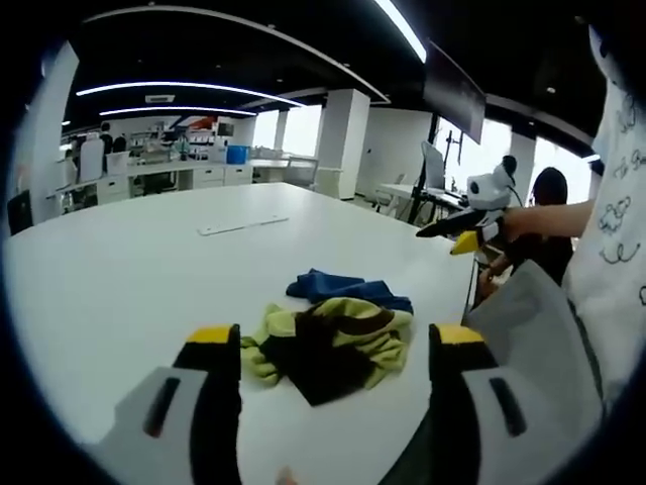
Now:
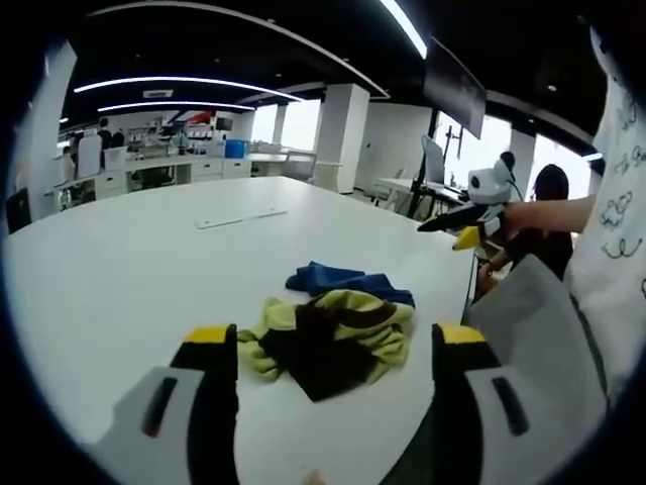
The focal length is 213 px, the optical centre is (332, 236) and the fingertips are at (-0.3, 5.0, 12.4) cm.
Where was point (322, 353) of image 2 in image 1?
[320, 359]
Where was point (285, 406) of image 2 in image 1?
[284, 411]
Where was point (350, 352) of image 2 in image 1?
[348, 358]
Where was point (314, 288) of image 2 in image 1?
[314, 295]
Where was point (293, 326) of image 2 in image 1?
[292, 333]
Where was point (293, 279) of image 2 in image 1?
[293, 286]
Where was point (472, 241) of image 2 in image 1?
[471, 246]
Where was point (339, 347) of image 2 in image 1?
[337, 353]
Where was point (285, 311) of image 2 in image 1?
[285, 318]
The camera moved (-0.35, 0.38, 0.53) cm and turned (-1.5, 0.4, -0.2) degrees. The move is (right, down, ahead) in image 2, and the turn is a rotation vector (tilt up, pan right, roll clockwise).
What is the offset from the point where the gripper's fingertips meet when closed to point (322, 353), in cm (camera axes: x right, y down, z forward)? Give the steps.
In image 1: (320, 359)
Lens distortion: too large to triangulate
Depth ≈ 20.1 cm
Right of the camera ≈ -1.1 cm
Down from the camera ≈ 12.4 cm
Offset = (right, down, depth) - fingertips = (-1.1, 12.4, 20.1) - (-0.3, 5.0, 12.4) = (-0.8, 7.4, 7.7) cm
Between the fingers? no
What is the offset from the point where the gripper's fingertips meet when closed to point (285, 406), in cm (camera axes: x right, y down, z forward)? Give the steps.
In image 1: (284, 411)
Lens distortion: too large to triangulate
Depth ≈ 15.3 cm
Right of the camera ≈ -4.6 cm
Down from the camera ≈ 16.5 cm
Offset = (right, down, depth) - fingertips = (-4.6, 16.5, 15.3) - (-0.3, 5.0, 12.4) = (-4.3, 11.5, 2.9) cm
Between the fingers? no
